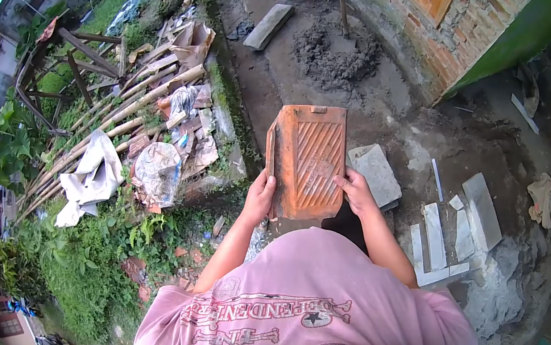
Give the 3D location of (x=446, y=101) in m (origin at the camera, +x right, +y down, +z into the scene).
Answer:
(1.268, -0.543, 1.251)

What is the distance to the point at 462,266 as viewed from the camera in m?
1.226

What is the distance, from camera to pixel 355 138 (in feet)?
4.971

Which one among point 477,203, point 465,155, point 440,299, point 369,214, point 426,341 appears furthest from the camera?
point 465,155

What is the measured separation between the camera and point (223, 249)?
512 millimetres

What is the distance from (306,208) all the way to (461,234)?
1.476 metres

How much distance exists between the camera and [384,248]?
48.0cm

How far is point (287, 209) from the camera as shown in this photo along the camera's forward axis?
57.7cm

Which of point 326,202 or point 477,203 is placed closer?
point 326,202

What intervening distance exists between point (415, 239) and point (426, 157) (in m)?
0.604

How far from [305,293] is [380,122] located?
1517 millimetres

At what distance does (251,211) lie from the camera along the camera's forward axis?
52.8 centimetres

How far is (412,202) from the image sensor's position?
1351 millimetres

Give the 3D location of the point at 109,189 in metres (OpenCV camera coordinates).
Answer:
(-1.347, 0.132, 1.430)

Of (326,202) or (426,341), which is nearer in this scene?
(426,341)

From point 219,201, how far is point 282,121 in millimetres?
1160

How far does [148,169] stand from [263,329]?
152.9 cm

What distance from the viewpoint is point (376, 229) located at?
50.6 centimetres

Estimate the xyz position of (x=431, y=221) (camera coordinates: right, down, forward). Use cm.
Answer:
(108.8, 34.9, 126.8)

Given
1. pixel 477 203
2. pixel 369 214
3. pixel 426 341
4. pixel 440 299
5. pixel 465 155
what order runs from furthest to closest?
1. pixel 465 155
2. pixel 477 203
3. pixel 369 214
4. pixel 440 299
5. pixel 426 341

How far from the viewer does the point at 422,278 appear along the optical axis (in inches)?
47.73

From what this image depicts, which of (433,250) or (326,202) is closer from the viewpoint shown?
(326,202)

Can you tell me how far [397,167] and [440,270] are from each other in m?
0.875
